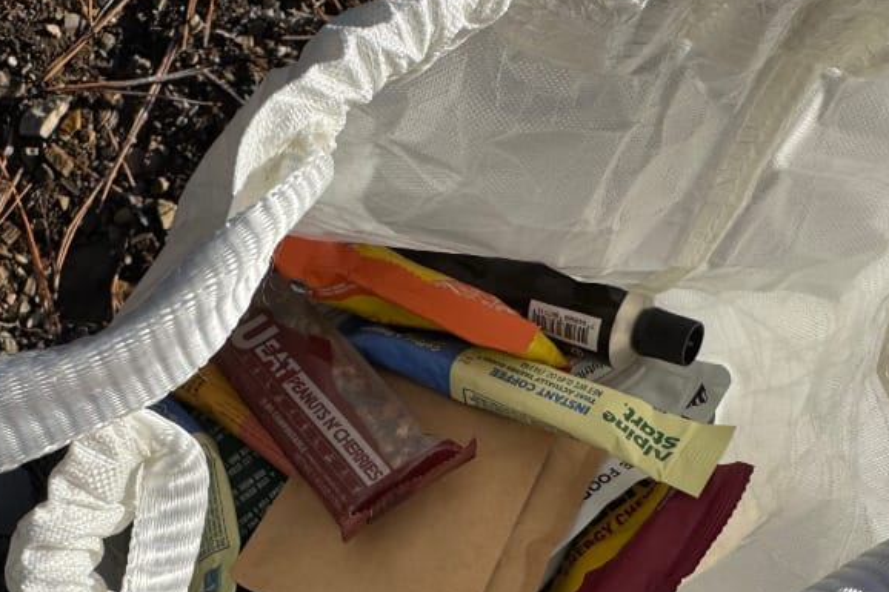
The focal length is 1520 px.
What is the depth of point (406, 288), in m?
0.480
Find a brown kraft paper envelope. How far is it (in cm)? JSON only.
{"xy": [432, 546], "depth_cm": 47.8}
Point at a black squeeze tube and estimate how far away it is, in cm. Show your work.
Location: (574, 299)
Endpoints: (399, 249), (697, 351)
Size in pixels = √((697 - 399)² + (351 - 249)²) = 315 px
Real size ≈ 10.0 cm
Distance = focal length × real size / size in pixels = 1520 × 10.0 / 315 = 48.3 cm
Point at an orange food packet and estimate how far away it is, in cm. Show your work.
Location: (408, 296)
Endpoints: (279, 249), (565, 360)
Size in pixels = √((565 - 279)² + (360 - 249)²) = 307 px
Real size ≈ 9.7 cm
Distance = focal length × real size / size in pixels = 1520 × 9.7 / 307 = 48.0 cm
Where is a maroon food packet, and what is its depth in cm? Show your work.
Location: (331, 409)
Endpoints: (248, 311), (408, 495)
Size in pixels = √((408 - 248)² + (495 - 311)²) = 244 px
Real size ≈ 7.7 cm
Distance = focal length × real size / size in pixels = 1520 × 7.7 / 244 = 48.0 cm
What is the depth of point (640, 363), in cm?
49.3
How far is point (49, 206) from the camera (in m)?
0.560
